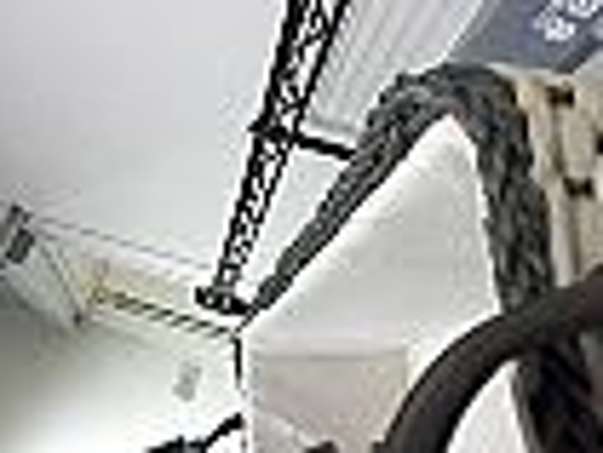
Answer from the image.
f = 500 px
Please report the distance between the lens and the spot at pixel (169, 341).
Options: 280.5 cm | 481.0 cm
280.5 cm
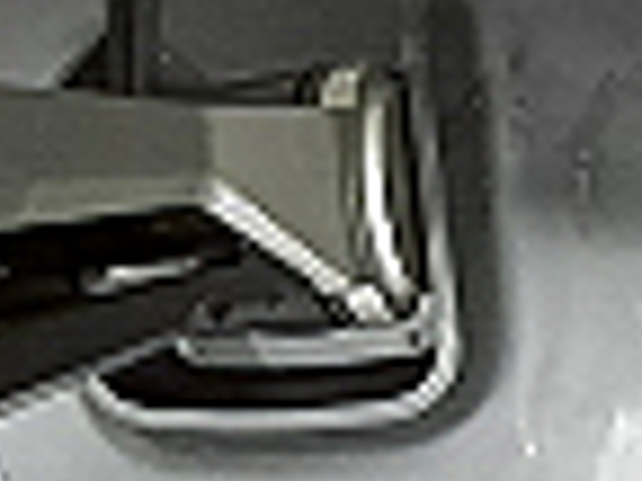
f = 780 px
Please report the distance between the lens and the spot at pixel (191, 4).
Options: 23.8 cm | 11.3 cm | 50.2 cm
50.2 cm
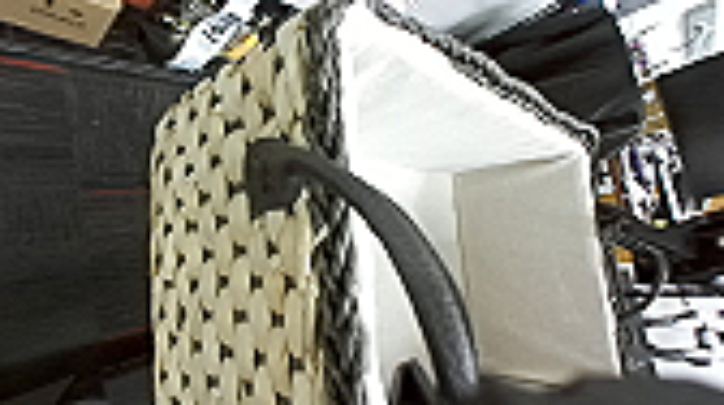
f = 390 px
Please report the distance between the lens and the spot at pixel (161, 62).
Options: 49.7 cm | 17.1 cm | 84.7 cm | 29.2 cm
84.7 cm
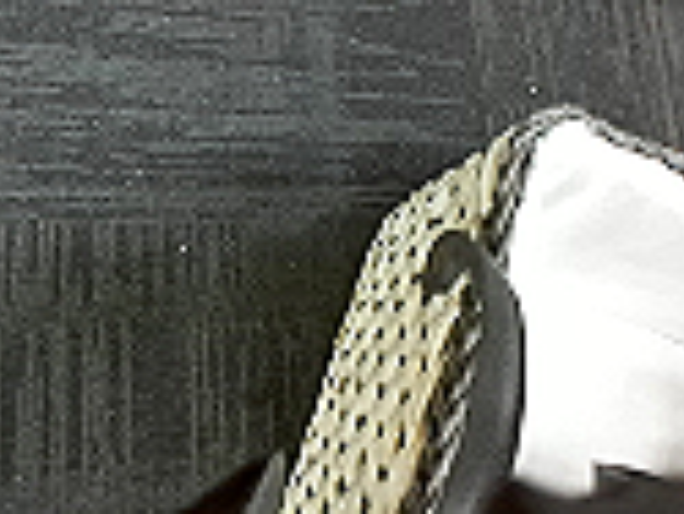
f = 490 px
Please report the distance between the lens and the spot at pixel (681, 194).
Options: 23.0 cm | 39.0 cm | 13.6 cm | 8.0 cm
23.0 cm
